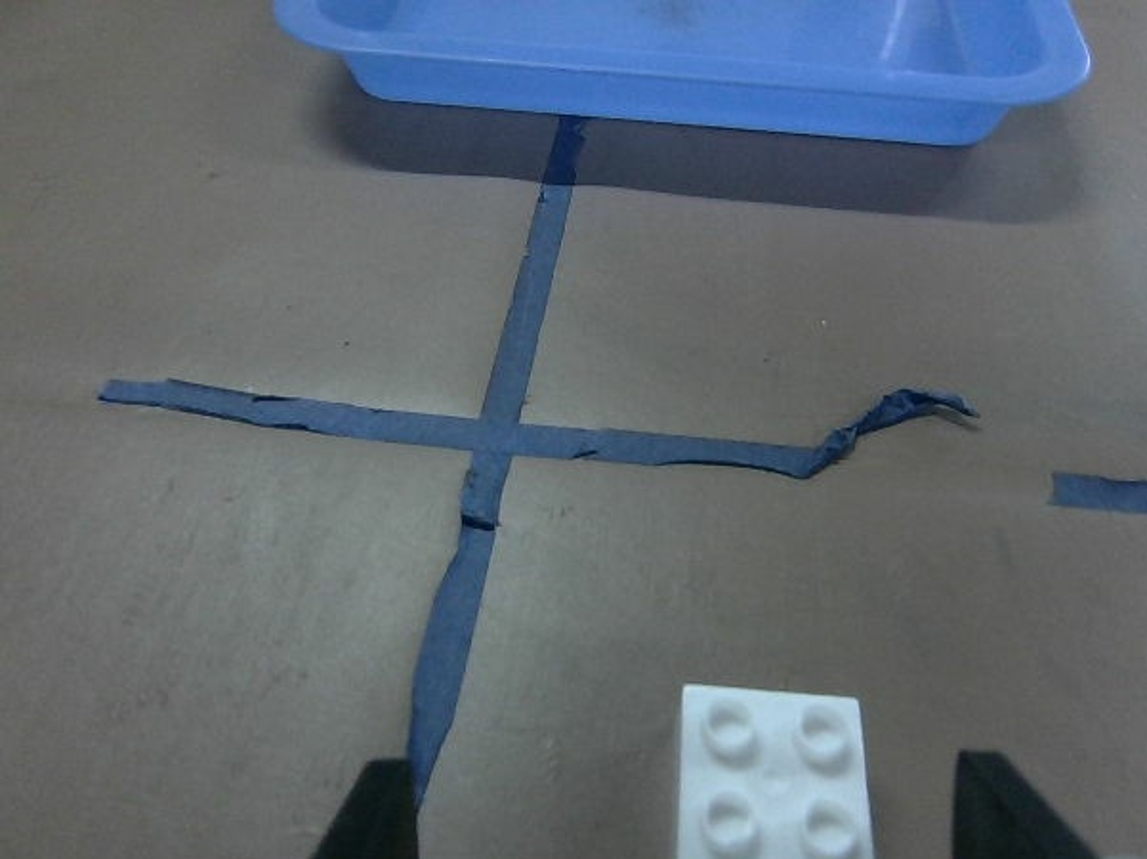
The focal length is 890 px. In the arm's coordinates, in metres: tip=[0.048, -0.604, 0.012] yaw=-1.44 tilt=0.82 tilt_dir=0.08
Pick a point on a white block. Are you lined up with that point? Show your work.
White block: at (773, 796)
Where the gripper would land if lowered vertically: (679, 777)
Offset right in the image ≈ 0.015 m
Offset up in the image ≈ -0.007 m
Image right, in the arm's axes = (cos(yaw), sin(yaw)) = (cos(-1.44), sin(-1.44)) = (0.130, -0.991)
Image up, in the arm's axes = (-sin(yaw), cos(yaw)) = (0.991, 0.130)
Move = offset right * image right + offset up * image up = 0.015 * (0.130, -0.991) + (-0.007) * (0.991, 0.130) = (-0.005, -0.016) m
Goal = tip + move = (0.048, -0.604) + (-0.005, -0.016) = (0.043, -0.620) m
Distance to move = sqrt((-0.005)^2 + (-0.016)^2) = 0.017 m
Lined up (within 0.02 m)? 0.017 < 0.02, so yes
